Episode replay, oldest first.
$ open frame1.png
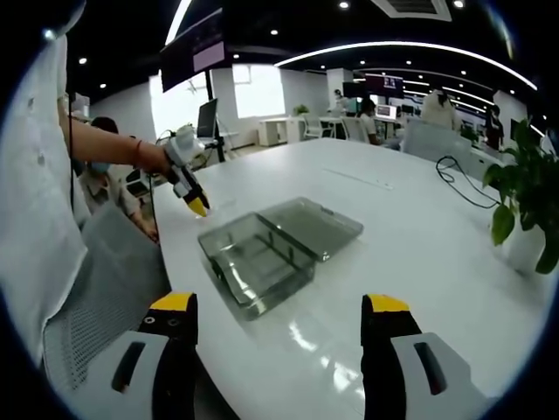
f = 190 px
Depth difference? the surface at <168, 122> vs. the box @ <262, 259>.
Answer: about 337.2 cm
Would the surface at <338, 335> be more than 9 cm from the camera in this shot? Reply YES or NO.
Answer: YES
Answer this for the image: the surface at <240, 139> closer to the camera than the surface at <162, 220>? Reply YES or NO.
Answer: NO
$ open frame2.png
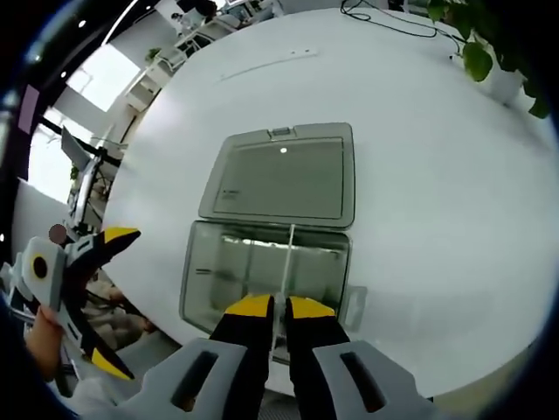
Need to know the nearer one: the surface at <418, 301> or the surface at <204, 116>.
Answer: the surface at <418, 301>
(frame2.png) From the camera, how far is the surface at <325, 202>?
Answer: about 15.9 cm
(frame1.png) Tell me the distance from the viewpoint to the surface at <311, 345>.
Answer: about 16.6 cm
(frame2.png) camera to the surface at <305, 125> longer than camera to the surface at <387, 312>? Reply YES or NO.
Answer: YES
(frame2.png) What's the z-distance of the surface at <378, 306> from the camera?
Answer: about 14.0 cm
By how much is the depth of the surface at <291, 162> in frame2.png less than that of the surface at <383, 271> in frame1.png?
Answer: 5.0 cm
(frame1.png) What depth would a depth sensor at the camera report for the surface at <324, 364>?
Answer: about 14.3 cm
